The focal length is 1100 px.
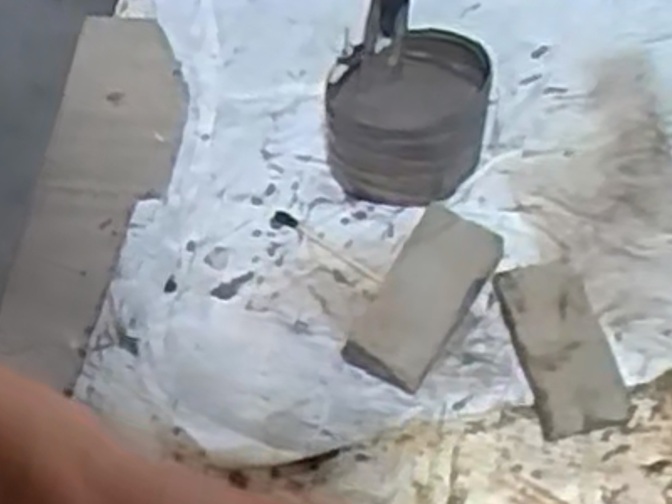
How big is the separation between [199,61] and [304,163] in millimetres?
82

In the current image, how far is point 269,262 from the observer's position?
0.46 meters

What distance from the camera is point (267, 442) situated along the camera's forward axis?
0.41m

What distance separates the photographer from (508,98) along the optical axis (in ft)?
1.61

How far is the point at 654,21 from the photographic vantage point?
51.1 cm

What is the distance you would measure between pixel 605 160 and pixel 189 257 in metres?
0.18

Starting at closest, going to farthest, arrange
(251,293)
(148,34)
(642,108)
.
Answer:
(251,293), (642,108), (148,34)

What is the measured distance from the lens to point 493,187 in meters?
0.46

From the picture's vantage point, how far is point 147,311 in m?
0.44

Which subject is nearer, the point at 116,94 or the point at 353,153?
the point at 353,153

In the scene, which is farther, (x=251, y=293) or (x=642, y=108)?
(x=642, y=108)

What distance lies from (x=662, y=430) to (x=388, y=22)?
19.6cm

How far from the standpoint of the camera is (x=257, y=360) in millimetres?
427

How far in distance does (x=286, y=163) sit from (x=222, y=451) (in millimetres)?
146

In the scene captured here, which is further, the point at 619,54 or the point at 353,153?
the point at 619,54

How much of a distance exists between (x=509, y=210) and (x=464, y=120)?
0.04 metres

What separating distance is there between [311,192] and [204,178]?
0.05 meters

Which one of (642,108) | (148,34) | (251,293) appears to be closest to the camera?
(251,293)

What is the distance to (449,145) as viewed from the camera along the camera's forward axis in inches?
17.53

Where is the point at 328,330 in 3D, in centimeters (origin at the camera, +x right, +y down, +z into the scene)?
(-0.4, 3.1, 43.6)

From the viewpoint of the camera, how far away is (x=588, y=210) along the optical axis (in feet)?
1.51

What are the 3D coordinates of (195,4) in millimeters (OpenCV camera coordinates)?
(-74, -129, 577)

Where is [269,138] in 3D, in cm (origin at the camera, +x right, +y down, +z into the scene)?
(-3.1, -5.2, 50.8)
